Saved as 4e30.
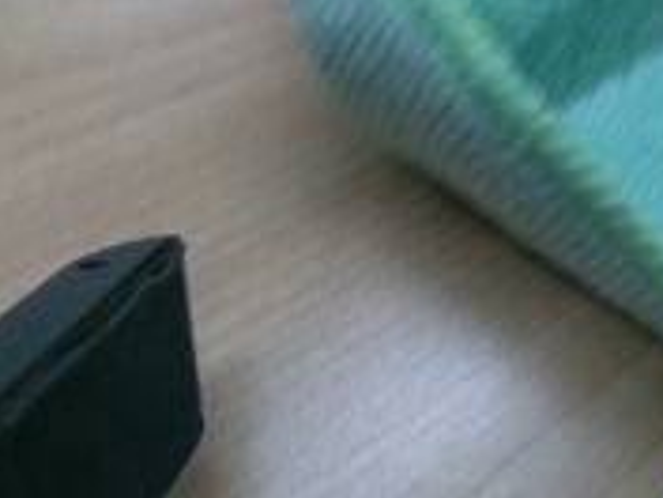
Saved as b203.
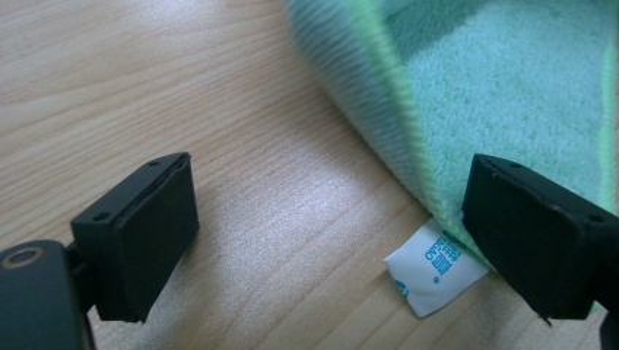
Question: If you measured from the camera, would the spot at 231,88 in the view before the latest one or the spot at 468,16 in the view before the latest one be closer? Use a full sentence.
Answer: For the spot at 231,88 in the view before the latest one versus the spot at 468,16 in the view before the latest one, closer to the camera is the spot at 468,16 in the view before the latest one.

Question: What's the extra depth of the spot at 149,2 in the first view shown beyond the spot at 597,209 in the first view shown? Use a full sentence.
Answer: Relative to the spot at 597,209 in the first view shown, the spot at 149,2 in the first view shown is further back by 6.1 cm.

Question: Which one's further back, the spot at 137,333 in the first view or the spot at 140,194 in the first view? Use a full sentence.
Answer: Of the spot at 137,333 in the first view and the spot at 140,194 in the first view, the one farther from the camera is the spot at 140,194 in the first view.

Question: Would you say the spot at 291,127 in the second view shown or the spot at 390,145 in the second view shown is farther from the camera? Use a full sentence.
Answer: In terms of distance to the camera, between the spot at 291,127 in the second view shown and the spot at 390,145 in the second view shown the larger belongs to the spot at 291,127 in the second view shown.

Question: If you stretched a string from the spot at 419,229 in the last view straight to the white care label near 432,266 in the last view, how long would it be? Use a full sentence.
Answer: The direct distance between the spot at 419,229 in the last view and the white care label near 432,266 in the last view works out to 1.1 cm.

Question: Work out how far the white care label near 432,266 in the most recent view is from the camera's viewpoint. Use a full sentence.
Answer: The distance from the camera to the white care label near 432,266 in the most recent view is 9.2 cm.

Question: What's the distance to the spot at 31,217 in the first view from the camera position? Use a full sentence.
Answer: From the look of it, the spot at 31,217 in the first view is 12.9 cm from the camera.

